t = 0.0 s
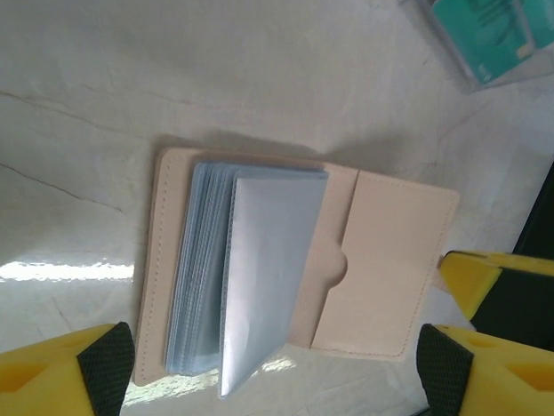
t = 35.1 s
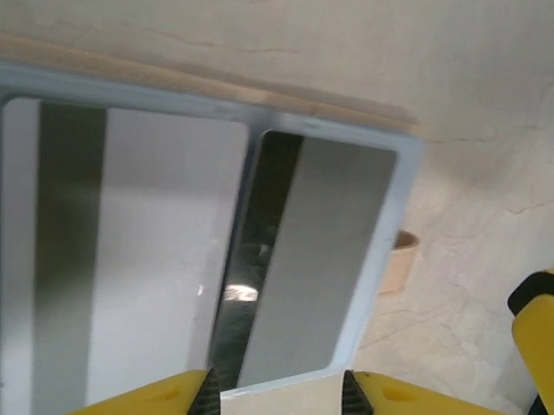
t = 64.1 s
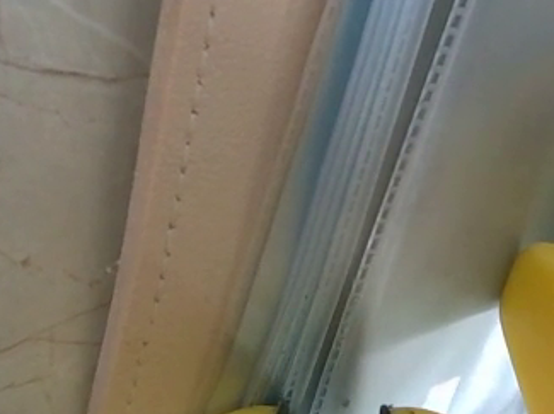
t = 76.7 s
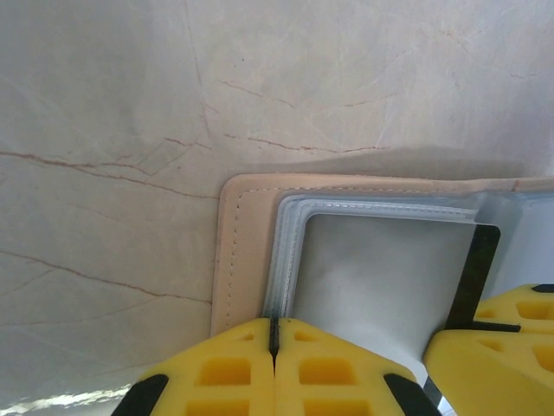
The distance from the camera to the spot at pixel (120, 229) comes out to 2.7 inches.
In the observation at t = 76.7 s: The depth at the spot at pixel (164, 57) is 2.4 inches.
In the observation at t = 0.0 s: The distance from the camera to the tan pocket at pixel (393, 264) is 7.4 inches.
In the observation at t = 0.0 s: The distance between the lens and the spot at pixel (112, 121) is 4.4 inches.
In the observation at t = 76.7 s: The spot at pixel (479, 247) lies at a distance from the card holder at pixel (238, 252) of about 2.7 inches.
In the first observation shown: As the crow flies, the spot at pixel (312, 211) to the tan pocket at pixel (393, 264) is 2.3 inches.
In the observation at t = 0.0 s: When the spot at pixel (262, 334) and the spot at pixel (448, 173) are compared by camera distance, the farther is the spot at pixel (448, 173).
